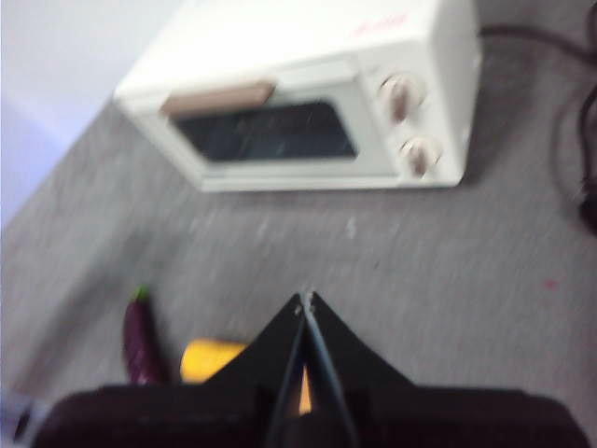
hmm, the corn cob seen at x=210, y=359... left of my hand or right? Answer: left
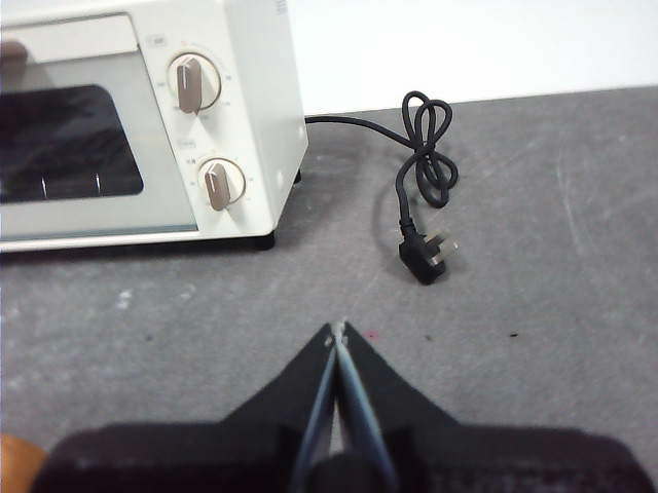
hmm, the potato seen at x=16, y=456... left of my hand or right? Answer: left
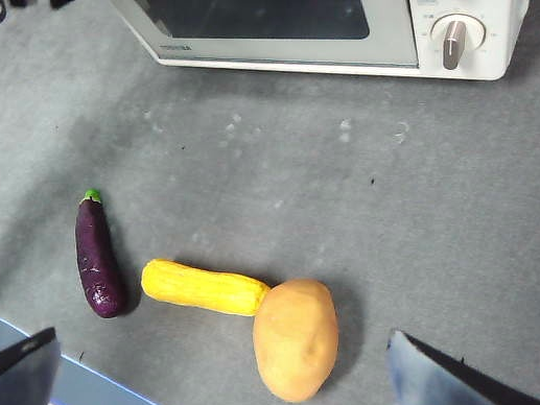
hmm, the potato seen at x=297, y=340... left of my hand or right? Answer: right
